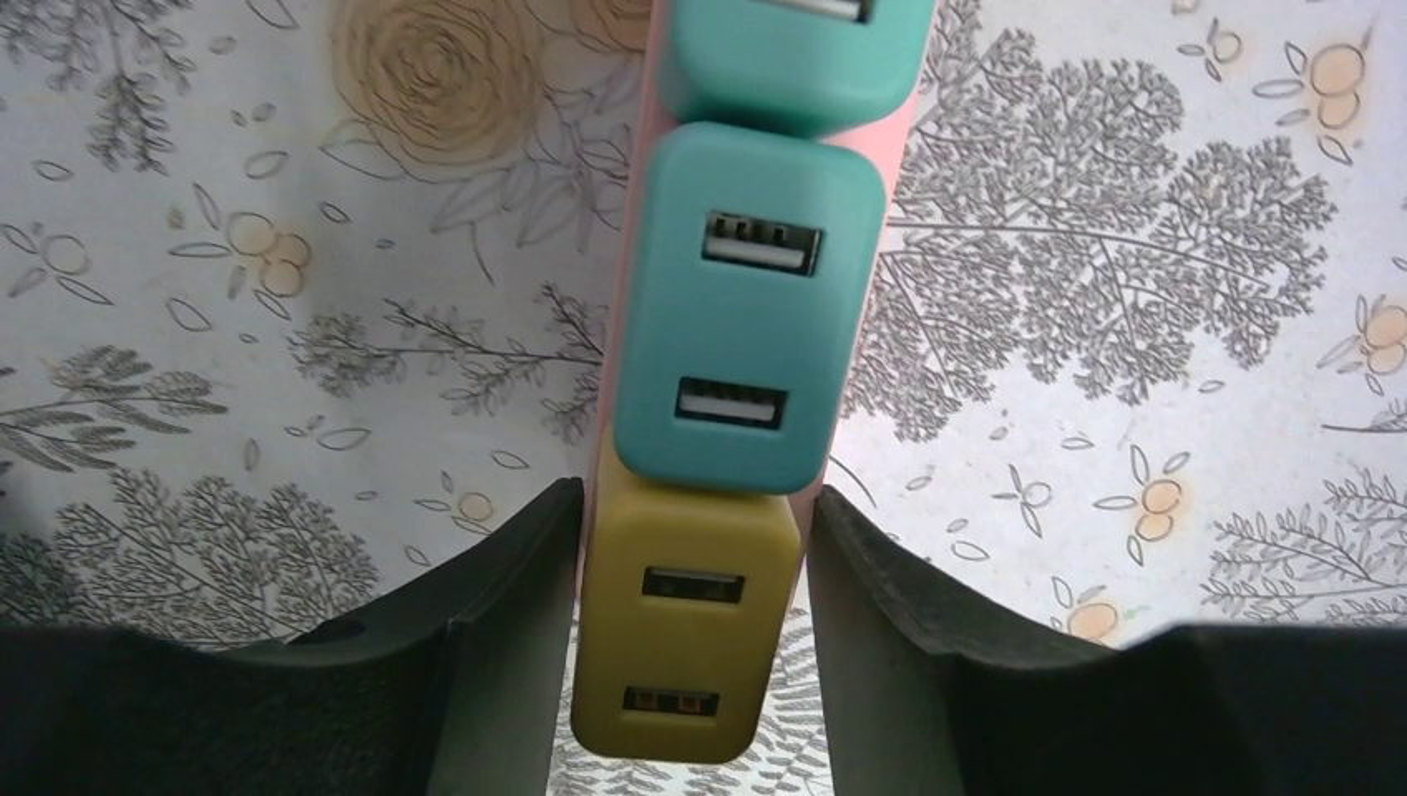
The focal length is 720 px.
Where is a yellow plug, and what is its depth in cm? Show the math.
Position in the image: (691, 548)
Edge pixels: (582, 588), (783, 616)
Size in the image = √((783 − 582)² + (616 − 588)²) = 203 px
True size ≈ 2.6 cm
Depth = focal length × true size / size in the image = 720 × 2.6 / 203 = 9.2 cm
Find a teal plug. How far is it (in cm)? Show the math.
Position in the image: (759, 228)
Edge pixels: (715, 488), (774, 135)
Size in the image = √((774 − 715)² + (488 − 135)²) = 358 px
True size ≈ 3.9 cm
Depth = focal length × true size / size in the image = 720 × 3.9 / 358 = 7.8 cm
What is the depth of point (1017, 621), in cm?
8.0
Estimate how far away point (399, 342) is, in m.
0.150
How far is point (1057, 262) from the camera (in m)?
0.152
